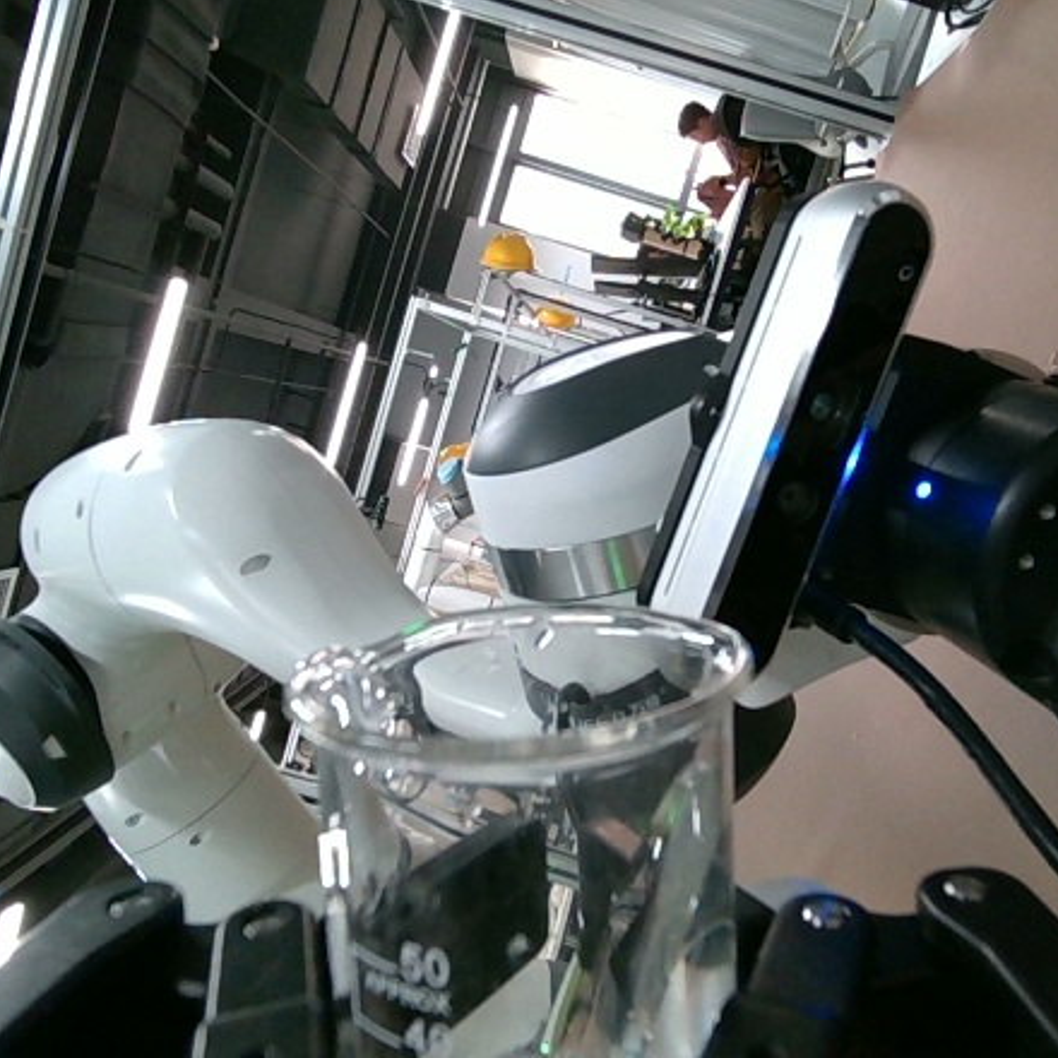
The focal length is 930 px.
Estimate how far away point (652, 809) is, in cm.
9.4
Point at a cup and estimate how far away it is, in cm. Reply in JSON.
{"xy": [525, 763], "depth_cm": 8.7}
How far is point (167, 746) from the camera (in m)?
0.473
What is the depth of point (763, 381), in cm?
22.1
